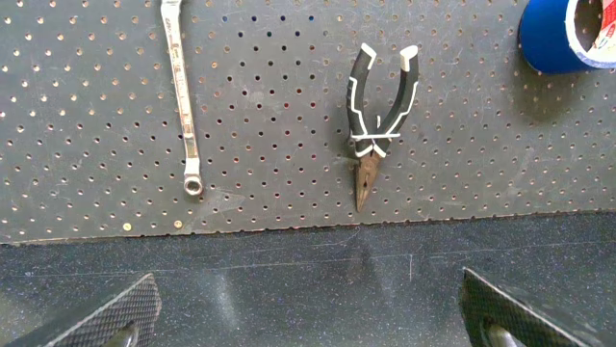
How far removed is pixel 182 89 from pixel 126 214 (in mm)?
143

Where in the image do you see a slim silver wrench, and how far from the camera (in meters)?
(181, 96), 0.283 meters

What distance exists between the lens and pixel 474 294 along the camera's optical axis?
0.086 m

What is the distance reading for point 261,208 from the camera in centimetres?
32.9

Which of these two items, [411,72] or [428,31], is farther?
[428,31]

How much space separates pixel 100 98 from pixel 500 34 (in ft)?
1.254

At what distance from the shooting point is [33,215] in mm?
311

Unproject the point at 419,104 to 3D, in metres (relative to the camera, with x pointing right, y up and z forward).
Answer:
(0.118, 0.070, 0.311)

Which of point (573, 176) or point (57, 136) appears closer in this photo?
point (57, 136)

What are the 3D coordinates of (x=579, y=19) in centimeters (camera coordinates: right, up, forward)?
(26.3, 14.6, 29.3)

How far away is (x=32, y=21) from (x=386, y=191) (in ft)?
1.183

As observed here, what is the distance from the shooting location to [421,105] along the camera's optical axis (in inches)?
12.25

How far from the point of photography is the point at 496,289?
0.079 meters

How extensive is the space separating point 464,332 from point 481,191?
164mm

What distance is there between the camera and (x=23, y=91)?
279mm

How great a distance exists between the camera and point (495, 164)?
1.098 feet

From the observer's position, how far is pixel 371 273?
28.7 centimetres

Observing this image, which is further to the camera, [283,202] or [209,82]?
[283,202]
